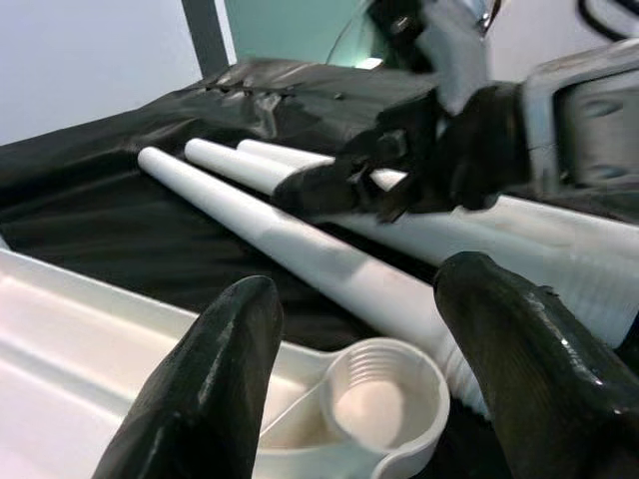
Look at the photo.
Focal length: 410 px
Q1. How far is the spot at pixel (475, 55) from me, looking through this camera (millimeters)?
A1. 160

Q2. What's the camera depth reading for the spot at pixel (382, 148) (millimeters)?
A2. 175

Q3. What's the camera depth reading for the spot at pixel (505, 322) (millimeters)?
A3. 72

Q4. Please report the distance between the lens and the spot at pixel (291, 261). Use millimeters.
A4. 245

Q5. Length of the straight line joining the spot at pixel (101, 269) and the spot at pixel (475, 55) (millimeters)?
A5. 252

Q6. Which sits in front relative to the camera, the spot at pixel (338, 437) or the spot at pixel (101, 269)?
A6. spot at pixel (338, 437)

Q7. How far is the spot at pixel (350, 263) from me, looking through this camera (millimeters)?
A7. 226

